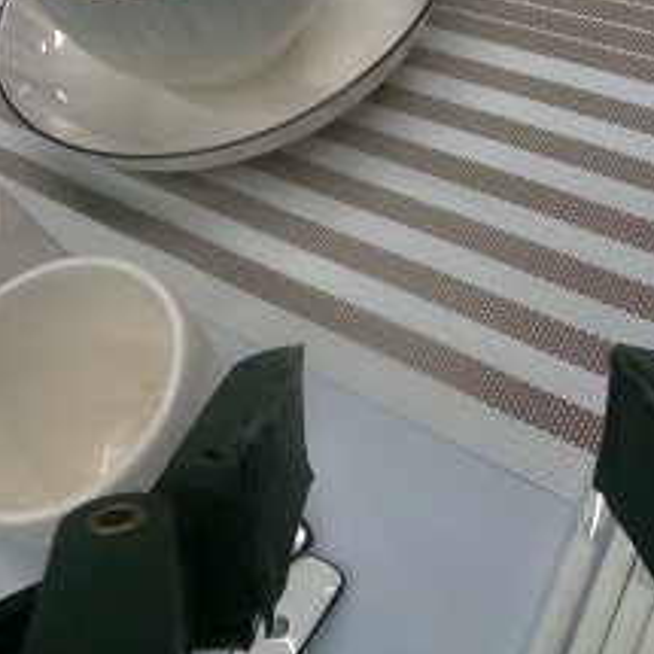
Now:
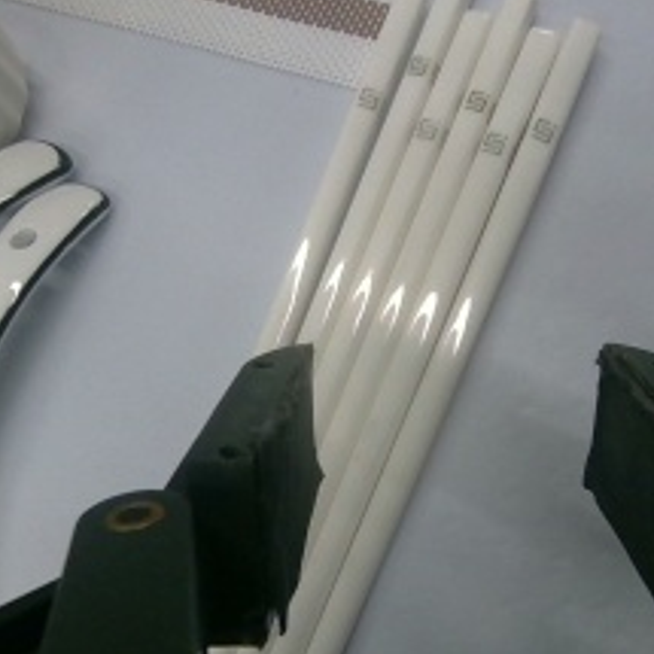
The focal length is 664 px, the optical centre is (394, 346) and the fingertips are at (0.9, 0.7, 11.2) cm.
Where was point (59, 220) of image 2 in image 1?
[308, 609]
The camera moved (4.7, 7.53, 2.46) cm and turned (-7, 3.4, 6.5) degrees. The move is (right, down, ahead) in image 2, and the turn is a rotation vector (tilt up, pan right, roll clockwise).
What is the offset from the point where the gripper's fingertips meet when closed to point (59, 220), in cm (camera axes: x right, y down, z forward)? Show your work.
Same point in image 1: (308, 609)
Lens distortion: small
Without the rotation = (308, 609) rotated by (7, -3.4, -6.5) degrees = (297, 531)
Disparity in y = 531 - 220 = 311 px
Pixels from centre = 531 - 346 = 185 px
Depth = (focal length · move down - pixels from centre · move ahead) / disparity = (664 · 7.53 - 185 · 2.46) / 311 = (4999.92 - 455.1) / 311 = 4544.82 / 311 = 14.6 cm
Right of the camera = (x - centre x) · depth / focal length = (59 - 394) · 14.6 / 664 = -7.4 cm
Down from the camera = (y - centre y) · depth / focal length = (220 - 346) · 14.6 / 664 = -2.8 cm
From the fingertips = (right, down, depth) - fingertips = (-7.4, -2.8, 14.6) - (0.9, 0.7, 11.2) = (-8.3, -3.5, 3.4) cm
Between the fingers? no
